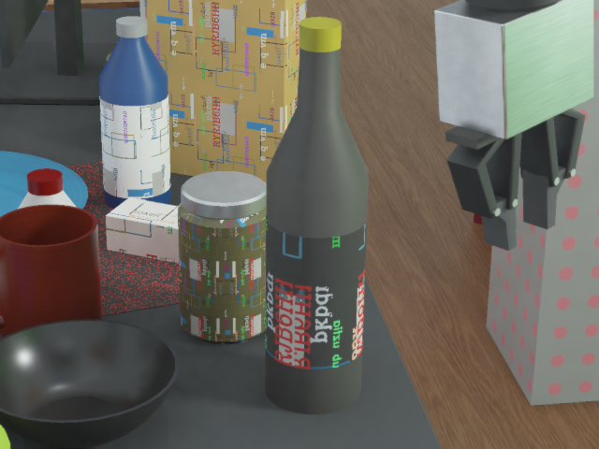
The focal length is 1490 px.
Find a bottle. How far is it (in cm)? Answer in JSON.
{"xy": [315, 240], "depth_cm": 108.8}
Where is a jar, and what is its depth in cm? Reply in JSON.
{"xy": [223, 256], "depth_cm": 120.8}
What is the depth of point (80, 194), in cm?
148.3
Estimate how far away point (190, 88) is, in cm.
154.2
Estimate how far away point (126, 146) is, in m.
1.464
